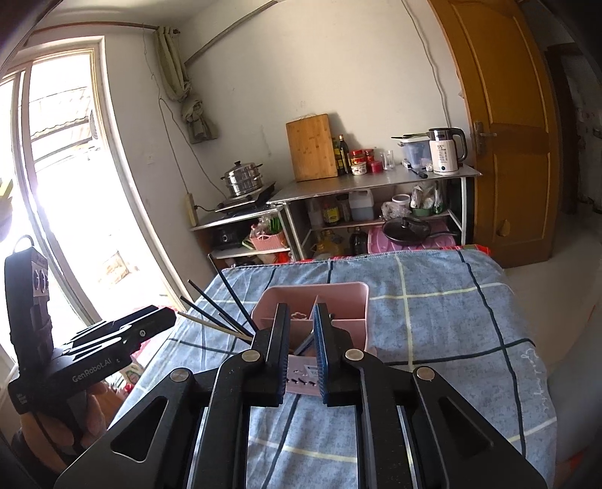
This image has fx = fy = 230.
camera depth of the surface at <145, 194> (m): 1.19
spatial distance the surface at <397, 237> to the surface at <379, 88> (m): 0.99
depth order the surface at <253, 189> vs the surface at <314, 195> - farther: surface at <253, 189>
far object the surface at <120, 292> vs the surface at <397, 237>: surface at <120, 292>
